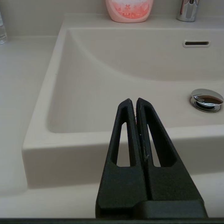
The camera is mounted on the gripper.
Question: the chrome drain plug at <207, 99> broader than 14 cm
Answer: no

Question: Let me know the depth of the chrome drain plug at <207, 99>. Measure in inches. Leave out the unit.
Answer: 16.4

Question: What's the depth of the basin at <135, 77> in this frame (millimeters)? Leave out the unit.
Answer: 469

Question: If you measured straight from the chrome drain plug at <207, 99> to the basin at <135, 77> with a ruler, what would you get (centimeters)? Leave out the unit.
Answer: 16.3

